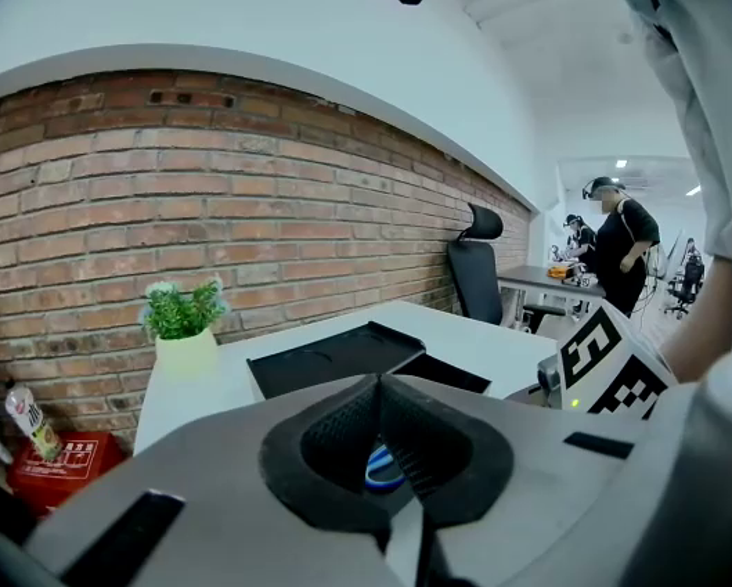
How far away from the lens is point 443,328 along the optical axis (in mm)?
589

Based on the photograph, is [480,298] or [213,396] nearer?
[213,396]

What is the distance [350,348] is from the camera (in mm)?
342

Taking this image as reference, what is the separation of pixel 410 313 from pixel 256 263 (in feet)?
1.69

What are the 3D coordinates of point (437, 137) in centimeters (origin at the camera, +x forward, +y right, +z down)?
(70.5, 29.7, -64.8)

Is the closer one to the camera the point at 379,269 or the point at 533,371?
the point at 533,371

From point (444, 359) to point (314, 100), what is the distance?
833mm

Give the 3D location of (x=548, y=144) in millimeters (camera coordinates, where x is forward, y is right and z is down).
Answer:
(1768, 2399, -1917)

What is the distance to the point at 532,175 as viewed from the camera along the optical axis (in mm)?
1652

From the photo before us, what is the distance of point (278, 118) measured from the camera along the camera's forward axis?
0.46 metres

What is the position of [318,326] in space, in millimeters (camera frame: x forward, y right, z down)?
(634, -144, 101)

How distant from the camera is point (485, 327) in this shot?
1.879 ft

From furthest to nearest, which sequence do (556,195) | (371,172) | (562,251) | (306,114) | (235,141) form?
1. (562,251)
2. (556,195)
3. (371,172)
4. (306,114)
5. (235,141)

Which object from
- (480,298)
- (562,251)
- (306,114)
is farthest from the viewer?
(562,251)

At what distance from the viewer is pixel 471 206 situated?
34.59 inches

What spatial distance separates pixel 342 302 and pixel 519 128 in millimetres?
2247

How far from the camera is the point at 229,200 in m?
0.45

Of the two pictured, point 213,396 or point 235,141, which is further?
point 235,141

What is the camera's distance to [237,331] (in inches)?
20.77

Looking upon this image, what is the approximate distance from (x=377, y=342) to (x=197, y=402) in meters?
0.33

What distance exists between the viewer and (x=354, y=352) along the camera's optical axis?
330mm

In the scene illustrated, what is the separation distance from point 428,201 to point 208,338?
0.97 m

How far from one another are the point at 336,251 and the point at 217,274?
1.170 feet
